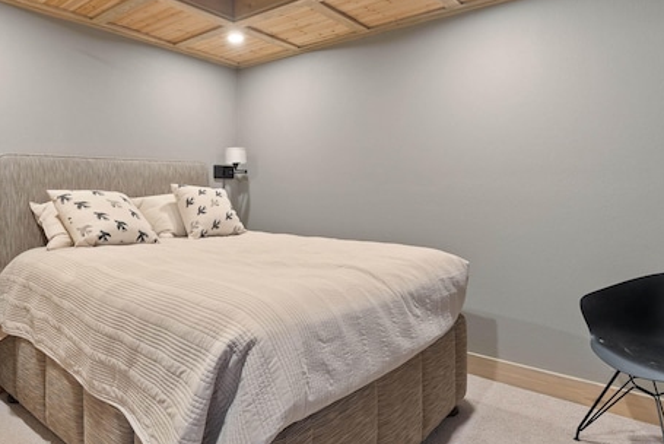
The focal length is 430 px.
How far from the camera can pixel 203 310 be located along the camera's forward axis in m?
1.30

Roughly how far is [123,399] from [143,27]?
108 inches

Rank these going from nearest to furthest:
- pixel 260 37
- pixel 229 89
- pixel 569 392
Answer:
pixel 569 392
pixel 260 37
pixel 229 89

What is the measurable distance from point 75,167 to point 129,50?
105 centimetres

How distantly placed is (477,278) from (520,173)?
73 centimetres

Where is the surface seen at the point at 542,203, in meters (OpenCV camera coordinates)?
(1.26, -0.12, 2.72)

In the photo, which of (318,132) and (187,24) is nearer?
(187,24)

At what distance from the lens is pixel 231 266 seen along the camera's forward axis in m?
1.88

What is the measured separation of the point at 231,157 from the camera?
3.88 metres

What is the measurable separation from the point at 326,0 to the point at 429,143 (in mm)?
1195

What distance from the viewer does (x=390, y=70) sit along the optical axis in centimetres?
325

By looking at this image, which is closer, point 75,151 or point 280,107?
point 75,151

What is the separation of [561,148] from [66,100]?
127 inches

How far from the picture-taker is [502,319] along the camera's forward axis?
2.90m

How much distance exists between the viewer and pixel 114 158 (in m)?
3.10

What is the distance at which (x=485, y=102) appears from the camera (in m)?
2.87

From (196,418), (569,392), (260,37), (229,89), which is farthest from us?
(229,89)

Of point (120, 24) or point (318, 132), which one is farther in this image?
point (318, 132)

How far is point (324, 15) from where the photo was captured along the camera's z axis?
9.66 ft

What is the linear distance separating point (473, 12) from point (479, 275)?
5.72 feet

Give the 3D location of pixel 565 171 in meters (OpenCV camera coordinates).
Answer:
(1.35, -0.30, 2.64)

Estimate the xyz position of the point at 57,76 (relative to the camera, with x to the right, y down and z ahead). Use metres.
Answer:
(-1.88, -0.99, 2.77)

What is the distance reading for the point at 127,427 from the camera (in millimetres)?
1494
